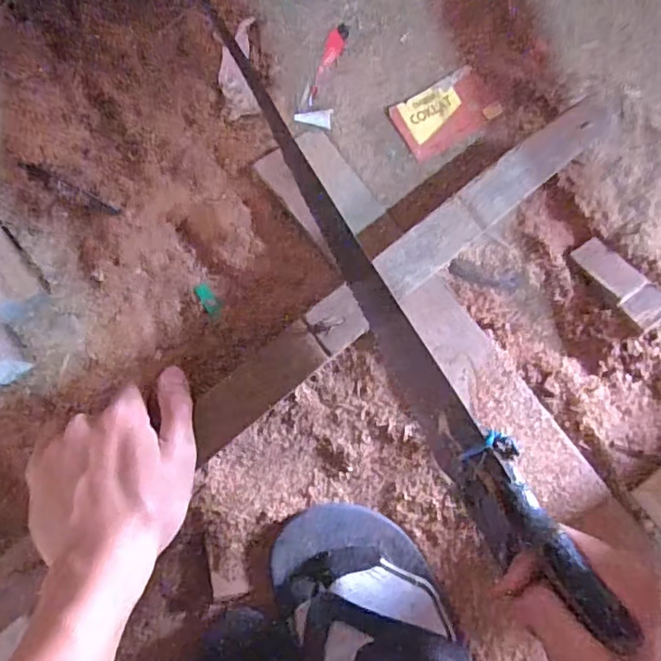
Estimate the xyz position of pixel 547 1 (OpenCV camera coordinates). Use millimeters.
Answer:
(191, -290, 516)

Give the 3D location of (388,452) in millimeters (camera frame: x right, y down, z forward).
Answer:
(46, 97, 466)

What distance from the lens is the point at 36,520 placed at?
35.4 cm

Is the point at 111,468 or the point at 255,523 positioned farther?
the point at 255,523

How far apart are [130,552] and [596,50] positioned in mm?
538

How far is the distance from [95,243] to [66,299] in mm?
50

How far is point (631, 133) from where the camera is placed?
0.513 meters

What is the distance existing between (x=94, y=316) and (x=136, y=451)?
147mm

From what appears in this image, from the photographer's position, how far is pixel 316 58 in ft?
1.573

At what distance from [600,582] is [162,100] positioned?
1.487ft

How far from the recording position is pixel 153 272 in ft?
1.514

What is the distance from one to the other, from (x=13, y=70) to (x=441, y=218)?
0.347 metres

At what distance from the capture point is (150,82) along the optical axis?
47.3 centimetres

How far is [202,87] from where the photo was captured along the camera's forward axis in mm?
475

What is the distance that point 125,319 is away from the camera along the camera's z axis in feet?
1.493

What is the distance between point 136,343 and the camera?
1.501 feet

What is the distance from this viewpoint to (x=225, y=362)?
1.558 ft

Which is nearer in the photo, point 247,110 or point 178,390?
point 178,390

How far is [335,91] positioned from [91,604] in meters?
0.404

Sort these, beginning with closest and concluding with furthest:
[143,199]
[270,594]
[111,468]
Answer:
[111,468], [270,594], [143,199]

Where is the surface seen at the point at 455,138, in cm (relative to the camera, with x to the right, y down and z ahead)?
(10.6, -16.3, 49.8)

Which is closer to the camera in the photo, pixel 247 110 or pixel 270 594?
pixel 270 594

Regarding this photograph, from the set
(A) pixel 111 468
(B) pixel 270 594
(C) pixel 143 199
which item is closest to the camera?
(A) pixel 111 468
